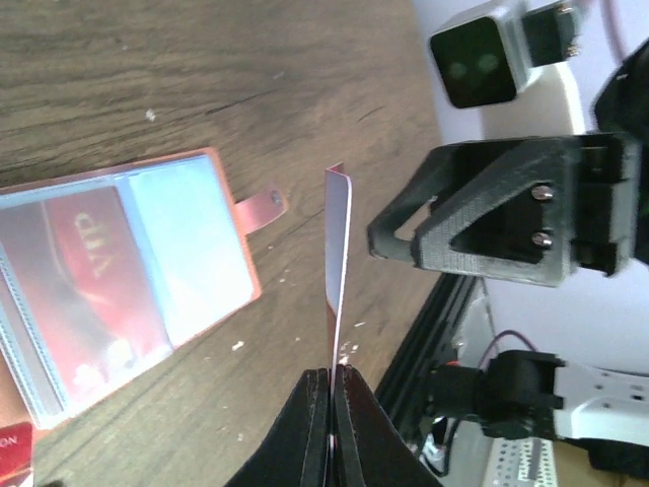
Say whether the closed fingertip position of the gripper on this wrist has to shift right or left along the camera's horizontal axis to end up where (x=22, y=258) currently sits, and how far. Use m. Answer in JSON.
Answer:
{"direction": "left", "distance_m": 0.121}

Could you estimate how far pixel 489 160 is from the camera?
20.0 centimetres

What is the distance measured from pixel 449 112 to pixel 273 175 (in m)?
0.429

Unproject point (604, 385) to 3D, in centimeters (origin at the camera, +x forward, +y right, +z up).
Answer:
(38.3, 27.0, -13.5)

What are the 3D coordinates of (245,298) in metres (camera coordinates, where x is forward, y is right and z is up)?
(0.261, -0.054, -0.034)

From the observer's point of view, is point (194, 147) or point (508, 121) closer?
point (508, 121)

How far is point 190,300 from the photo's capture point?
0.224 meters

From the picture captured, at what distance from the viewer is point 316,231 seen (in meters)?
0.343

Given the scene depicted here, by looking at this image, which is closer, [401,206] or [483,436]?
[401,206]

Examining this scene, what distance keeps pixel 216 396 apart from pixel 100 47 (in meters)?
0.207

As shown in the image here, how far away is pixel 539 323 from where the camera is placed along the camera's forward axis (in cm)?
73.0

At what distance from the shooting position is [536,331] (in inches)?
29.15

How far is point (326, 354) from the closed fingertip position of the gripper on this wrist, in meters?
0.255

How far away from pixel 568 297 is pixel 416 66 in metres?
0.468

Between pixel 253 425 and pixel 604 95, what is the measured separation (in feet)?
0.992

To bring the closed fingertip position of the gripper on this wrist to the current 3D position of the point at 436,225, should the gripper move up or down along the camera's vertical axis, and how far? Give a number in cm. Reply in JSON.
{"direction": "up", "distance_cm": 4.3}

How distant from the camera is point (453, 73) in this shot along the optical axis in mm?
198

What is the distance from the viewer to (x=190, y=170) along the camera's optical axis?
9.13 inches

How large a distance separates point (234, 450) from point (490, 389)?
29.6 centimetres

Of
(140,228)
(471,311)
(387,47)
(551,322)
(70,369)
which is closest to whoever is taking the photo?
(70,369)

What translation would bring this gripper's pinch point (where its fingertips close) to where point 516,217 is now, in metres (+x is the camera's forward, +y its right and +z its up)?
(0.086, 0.085, 0.048)

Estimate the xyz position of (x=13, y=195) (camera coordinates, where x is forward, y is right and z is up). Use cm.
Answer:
(15.3, -12.3, 2.0)

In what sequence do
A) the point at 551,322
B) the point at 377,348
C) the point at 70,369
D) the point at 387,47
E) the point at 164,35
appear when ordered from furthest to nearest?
the point at 551,322, the point at 387,47, the point at 377,348, the point at 164,35, the point at 70,369

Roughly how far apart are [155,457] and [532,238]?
0.734 ft

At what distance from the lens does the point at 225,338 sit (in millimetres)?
258

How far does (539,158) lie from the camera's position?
0.163 metres

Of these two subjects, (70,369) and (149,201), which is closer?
(70,369)
